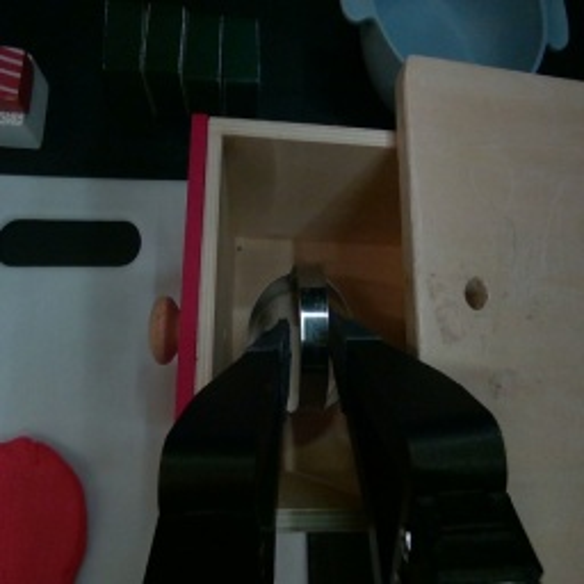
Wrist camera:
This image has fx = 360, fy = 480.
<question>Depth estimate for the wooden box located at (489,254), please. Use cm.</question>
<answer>About 12.4 cm.</answer>
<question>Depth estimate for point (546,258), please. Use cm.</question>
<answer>About 12.7 cm.</answer>
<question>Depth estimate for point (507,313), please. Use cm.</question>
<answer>About 12.1 cm.</answer>
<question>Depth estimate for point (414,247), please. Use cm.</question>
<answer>About 12.2 cm.</answer>
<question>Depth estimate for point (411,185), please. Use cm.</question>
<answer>About 12.7 cm.</answer>
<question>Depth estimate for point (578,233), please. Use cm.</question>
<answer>About 13.0 cm.</answer>
